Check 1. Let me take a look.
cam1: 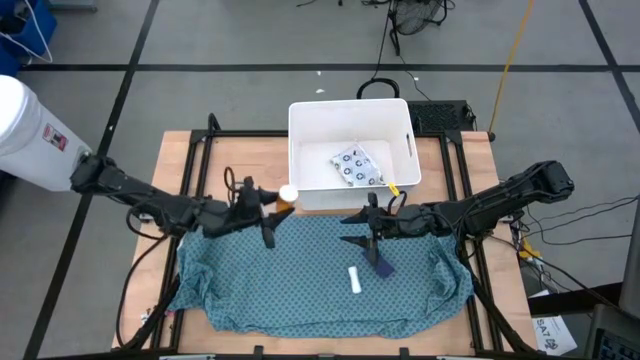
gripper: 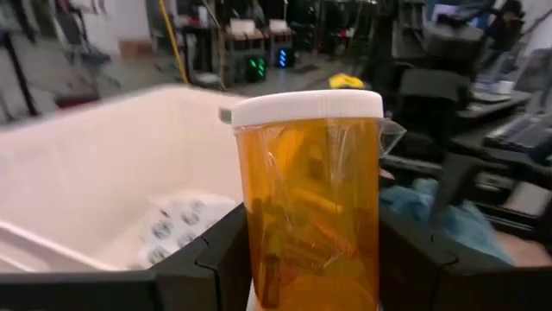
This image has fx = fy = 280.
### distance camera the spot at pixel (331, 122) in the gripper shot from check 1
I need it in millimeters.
The distance from the camera to the spot at pixel (331, 122) in the gripper shot from check 1 is 76 mm.

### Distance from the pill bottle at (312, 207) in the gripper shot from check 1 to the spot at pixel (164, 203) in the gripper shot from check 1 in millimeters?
The direct distance between the spot at pixel (164, 203) in the gripper shot from check 1 and the pill bottle at (312, 207) in the gripper shot from check 1 works out to 546 mm.

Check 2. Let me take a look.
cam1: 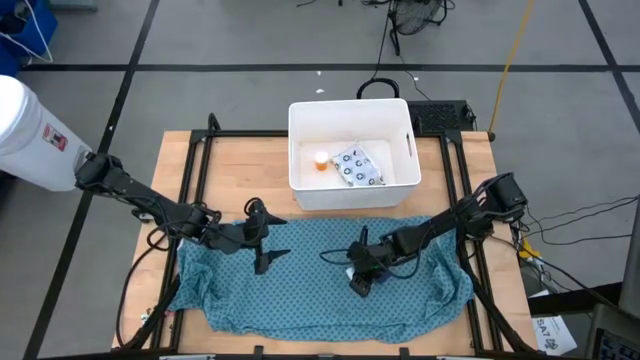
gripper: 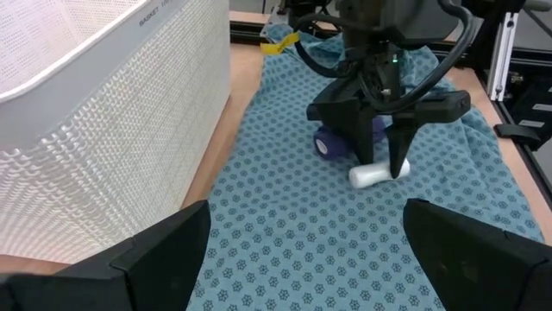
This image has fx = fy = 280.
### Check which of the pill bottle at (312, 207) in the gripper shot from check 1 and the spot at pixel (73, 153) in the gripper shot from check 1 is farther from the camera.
Measured from the camera, the farther of the pill bottle at (312, 207) in the gripper shot from check 1 and the spot at pixel (73, 153) in the gripper shot from check 1 is the spot at pixel (73, 153) in the gripper shot from check 1.

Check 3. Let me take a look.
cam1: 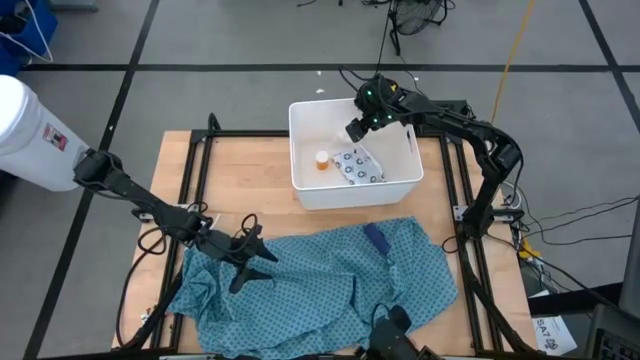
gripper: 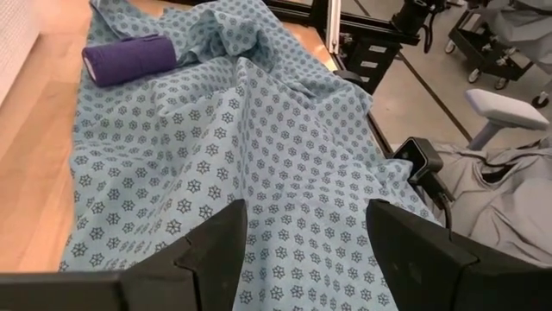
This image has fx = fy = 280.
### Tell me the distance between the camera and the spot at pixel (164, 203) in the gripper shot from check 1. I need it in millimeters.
Looking through the camera, the spot at pixel (164, 203) in the gripper shot from check 1 is about 562 mm away.

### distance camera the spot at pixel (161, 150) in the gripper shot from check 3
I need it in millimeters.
In camera coordinates, the spot at pixel (161, 150) in the gripper shot from check 3 has a depth of 290 mm.

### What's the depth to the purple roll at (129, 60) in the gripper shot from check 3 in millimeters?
Along the camera's viewing axis, the purple roll at (129, 60) in the gripper shot from check 3 is 345 mm out.

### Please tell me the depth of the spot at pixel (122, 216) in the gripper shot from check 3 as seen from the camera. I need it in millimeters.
The spot at pixel (122, 216) in the gripper shot from check 3 is at a depth of 238 mm.

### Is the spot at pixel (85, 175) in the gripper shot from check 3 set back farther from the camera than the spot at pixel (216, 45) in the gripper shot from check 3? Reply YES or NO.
NO

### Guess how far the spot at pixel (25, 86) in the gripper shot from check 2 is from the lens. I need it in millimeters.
The camera sees the spot at pixel (25, 86) in the gripper shot from check 2 at a depth of 118 mm.

